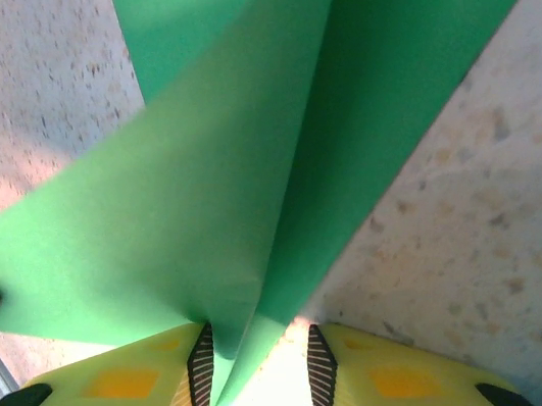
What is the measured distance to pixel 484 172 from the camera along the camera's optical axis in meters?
0.062

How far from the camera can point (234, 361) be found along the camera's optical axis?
11.4 centimetres

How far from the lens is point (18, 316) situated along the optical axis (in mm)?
81

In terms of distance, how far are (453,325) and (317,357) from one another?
27 mm

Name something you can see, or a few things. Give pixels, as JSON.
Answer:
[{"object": "paper", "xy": [233, 171]}]

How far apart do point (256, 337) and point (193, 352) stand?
0.036 metres

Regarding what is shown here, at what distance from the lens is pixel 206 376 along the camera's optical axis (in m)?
0.085

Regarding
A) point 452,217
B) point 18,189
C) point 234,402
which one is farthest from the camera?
point 18,189

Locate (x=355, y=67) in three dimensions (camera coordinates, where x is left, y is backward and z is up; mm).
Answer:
(-15, -71, 24)

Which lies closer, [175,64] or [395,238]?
[395,238]

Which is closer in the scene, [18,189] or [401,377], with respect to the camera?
[401,377]

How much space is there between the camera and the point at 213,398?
0.131m

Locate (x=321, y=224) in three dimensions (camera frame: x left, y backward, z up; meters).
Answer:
(-0.010, -0.085, -0.005)

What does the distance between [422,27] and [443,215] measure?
0.030 metres

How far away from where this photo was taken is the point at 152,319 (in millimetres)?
98

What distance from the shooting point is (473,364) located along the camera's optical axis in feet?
0.233

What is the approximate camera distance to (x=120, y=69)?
0.402 ft
